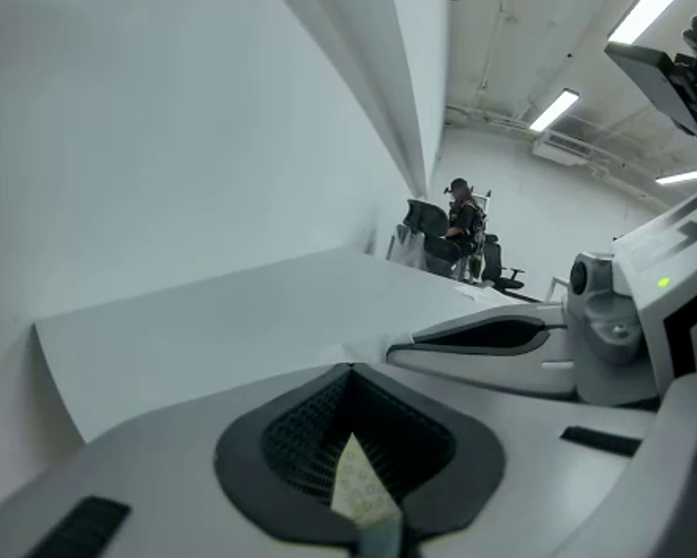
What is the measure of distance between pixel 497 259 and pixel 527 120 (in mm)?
2180

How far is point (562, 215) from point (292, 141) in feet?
15.18

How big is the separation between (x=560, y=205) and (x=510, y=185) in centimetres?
97.9

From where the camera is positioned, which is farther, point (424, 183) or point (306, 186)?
point (424, 183)

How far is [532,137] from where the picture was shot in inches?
113.97

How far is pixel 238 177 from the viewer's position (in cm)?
39.1

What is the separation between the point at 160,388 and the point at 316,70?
2.247 ft

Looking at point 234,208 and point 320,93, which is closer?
point 234,208

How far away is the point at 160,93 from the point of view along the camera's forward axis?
0.666 ft

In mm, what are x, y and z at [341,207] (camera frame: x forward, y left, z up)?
(874, 27, 273)

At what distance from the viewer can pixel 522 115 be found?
8.327ft

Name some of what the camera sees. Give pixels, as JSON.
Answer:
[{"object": "white ceiling", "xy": [538, 22]}]

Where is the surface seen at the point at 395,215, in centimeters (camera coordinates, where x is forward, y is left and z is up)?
(194.0, -39.6, 53.9)

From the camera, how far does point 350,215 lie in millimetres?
997

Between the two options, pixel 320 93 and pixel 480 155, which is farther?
pixel 480 155

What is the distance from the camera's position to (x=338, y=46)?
485mm

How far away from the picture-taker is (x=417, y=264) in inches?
51.12

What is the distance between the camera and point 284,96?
1.342ft
